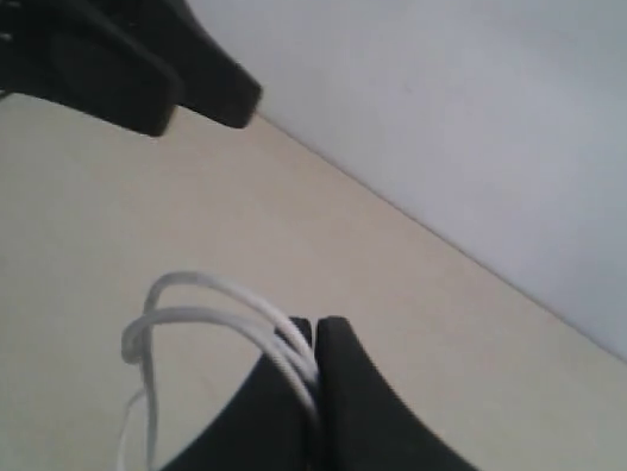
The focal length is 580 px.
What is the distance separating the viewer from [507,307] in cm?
52.4

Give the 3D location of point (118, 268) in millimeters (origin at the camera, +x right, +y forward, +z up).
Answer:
(-165, 500, -27)

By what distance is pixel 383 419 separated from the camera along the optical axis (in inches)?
3.20

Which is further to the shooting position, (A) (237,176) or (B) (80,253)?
(A) (237,176)

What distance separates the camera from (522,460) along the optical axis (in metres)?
0.42

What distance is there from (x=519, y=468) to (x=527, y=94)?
0.864 ft

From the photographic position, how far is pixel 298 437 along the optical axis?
78 mm

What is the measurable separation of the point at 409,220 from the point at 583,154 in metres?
0.20

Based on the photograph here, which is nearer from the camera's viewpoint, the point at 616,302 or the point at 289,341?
the point at 289,341

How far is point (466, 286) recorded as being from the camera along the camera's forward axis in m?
0.54

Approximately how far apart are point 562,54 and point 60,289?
41.7 cm

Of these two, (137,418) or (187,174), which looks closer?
(137,418)

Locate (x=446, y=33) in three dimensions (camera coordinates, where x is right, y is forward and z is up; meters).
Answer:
(0.106, 0.460, 0.160)

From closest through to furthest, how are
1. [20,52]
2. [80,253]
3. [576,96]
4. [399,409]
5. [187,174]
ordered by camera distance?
[399,409]
[20,52]
[576,96]
[80,253]
[187,174]

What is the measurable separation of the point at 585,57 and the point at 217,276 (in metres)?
0.31

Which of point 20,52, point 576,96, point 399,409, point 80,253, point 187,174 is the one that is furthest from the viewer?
point 187,174

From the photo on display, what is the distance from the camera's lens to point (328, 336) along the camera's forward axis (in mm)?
107

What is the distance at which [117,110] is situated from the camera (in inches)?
7.35

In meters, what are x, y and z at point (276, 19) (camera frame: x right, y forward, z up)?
(-0.038, 0.591, 0.222)

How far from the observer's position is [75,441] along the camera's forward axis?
38.9 cm

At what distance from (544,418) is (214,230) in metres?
0.31

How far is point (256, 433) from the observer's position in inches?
3.05

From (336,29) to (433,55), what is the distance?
10.9 cm
